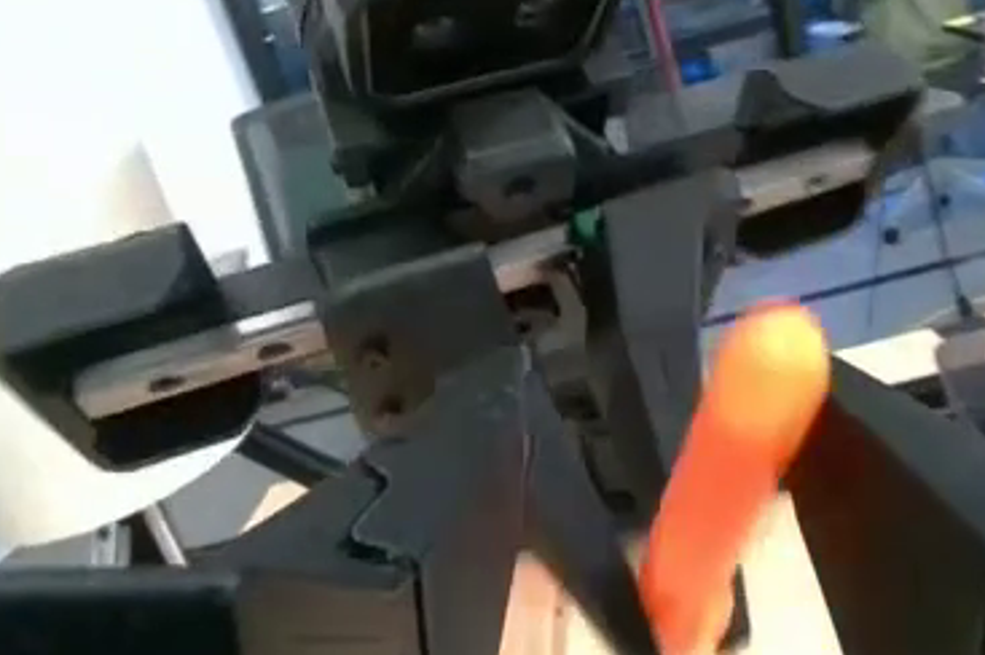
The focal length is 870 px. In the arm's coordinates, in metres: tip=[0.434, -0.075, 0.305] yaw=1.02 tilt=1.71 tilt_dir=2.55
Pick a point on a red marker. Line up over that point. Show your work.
Red marker: pixel (768, 379)
Where the gripper would land: (706, 528)
Error right in the image: about 0.011 m
Error up in the image: about -0.019 m, after correcting for the viewing angle (in raw pixels, the point is above the landing spot)
Image right, in the arm's axes = (cos(yaw), sin(yaw)) = (cos(1.02), sin(1.02)) = (0.523, 0.852)
Image up, in the arm's axes = (-sin(yaw), cos(yaw)) = (-0.852, 0.523)
Move = error right * image right + error up * image up = 0.011 * (0.523, 0.852) + (-0.019) * (-0.852, 0.523) = (0.022, -0.001) m
Target = tip + move = (0.434, -0.075) + (0.022, -0.001) = (0.456, -0.076) m
Length of the move = sqrt(0.022^2 + (-0.001)^2) = 0.022 m
Lined up already (within 0.02 m)? 0.022 >= 0.02, so no
